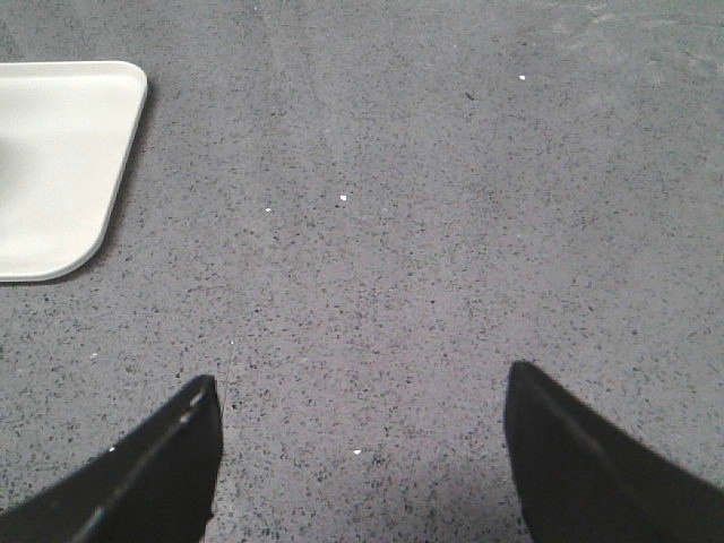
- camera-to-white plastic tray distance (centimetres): 43.5
